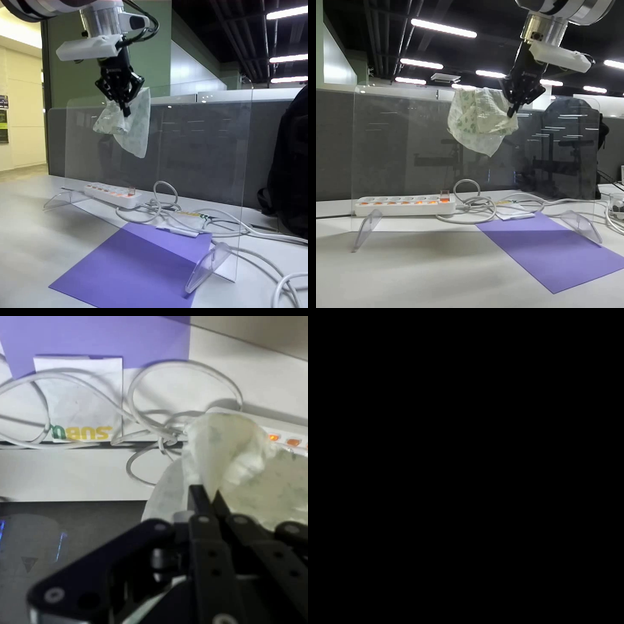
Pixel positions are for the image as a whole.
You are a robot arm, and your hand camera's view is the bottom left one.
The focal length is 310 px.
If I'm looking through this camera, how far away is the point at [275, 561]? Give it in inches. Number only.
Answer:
3.7
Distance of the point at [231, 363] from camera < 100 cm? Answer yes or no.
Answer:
yes
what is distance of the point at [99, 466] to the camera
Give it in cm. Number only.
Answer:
61.2
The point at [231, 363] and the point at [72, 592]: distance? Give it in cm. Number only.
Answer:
45.3
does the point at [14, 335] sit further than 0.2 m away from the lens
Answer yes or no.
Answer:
yes
